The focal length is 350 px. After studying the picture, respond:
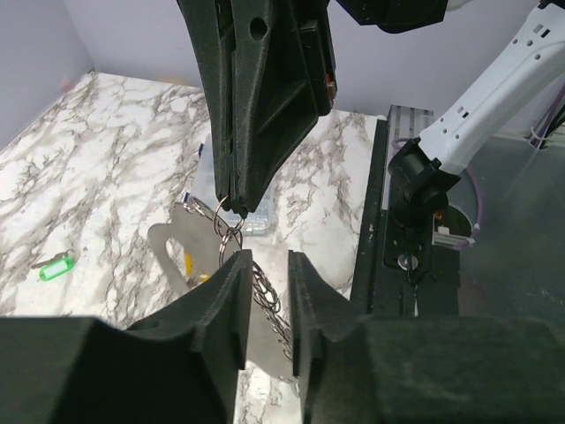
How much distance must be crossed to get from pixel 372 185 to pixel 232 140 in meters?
0.507

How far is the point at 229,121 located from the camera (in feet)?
0.537

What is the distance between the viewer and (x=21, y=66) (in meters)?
0.694

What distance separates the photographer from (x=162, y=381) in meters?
0.053

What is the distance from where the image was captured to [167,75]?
0.845 metres

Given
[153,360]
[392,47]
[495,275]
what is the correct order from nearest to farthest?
[153,360]
[495,275]
[392,47]

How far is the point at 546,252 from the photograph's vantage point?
548 millimetres

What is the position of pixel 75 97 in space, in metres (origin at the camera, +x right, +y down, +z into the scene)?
(-0.483, -0.273, 0.787)

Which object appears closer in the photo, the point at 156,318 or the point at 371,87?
the point at 156,318

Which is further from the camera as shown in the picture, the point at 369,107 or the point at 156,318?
the point at 369,107

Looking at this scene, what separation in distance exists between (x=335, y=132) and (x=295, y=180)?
0.163 m

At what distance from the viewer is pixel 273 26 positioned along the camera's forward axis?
0.521ft

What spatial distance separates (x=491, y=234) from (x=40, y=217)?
75.8 centimetres

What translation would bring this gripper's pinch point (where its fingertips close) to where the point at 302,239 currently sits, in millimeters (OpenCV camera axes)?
(34, 19, 411)

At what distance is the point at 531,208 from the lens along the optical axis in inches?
23.76

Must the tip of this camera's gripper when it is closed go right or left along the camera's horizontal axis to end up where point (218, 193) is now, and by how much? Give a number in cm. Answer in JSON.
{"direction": "left", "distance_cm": 2.5}

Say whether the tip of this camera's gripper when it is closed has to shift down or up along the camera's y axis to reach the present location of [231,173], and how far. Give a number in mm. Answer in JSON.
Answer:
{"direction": "up", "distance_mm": 39}

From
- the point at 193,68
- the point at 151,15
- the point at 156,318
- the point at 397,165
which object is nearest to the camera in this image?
the point at 156,318

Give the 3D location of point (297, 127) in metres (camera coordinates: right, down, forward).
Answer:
(0.007, -0.050, 0.196)

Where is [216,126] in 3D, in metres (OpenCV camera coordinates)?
(-0.033, -0.042, 0.164)

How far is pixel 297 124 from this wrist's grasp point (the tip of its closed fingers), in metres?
0.087

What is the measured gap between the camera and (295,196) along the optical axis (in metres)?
0.615

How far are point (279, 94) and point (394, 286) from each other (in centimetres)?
40.5

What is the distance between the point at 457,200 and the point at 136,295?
0.555 metres

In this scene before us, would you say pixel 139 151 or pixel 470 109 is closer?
pixel 470 109

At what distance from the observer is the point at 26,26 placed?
2.252 feet

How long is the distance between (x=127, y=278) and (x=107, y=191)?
19.1 centimetres
